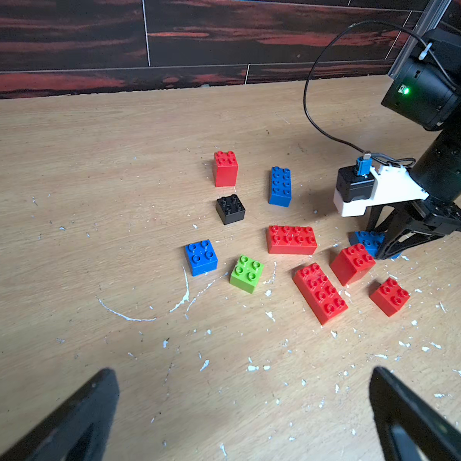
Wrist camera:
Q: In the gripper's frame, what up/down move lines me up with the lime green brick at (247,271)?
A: down by 9 centimetres
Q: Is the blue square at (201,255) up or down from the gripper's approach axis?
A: down
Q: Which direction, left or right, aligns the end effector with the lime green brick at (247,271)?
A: right
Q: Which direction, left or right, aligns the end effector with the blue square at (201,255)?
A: left
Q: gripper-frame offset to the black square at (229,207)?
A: left by 1 centimetre, down by 5 centimetres, forward by 27 centimetres
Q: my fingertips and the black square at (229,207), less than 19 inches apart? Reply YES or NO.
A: YES
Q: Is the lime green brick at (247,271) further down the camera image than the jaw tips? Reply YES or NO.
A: NO
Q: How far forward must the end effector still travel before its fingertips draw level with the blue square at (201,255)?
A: 20 centimetres
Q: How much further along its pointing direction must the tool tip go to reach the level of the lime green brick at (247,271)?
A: 19 centimetres
